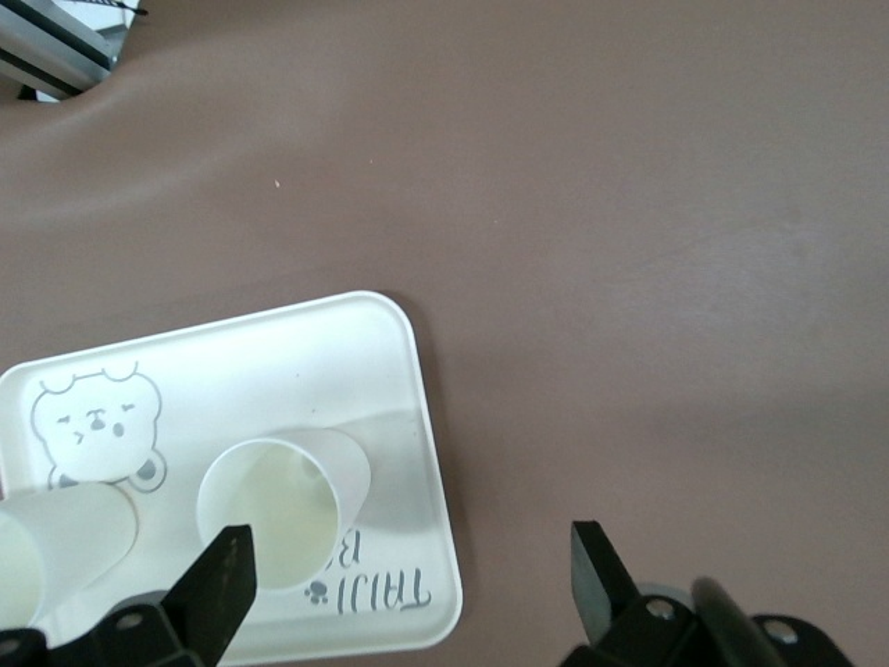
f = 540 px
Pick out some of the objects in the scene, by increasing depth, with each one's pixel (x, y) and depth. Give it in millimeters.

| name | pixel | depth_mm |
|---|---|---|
| white cup | [56, 544] | 296 |
| white cup | [299, 493] | 347 |
| white tray | [177, 400] | 363 |

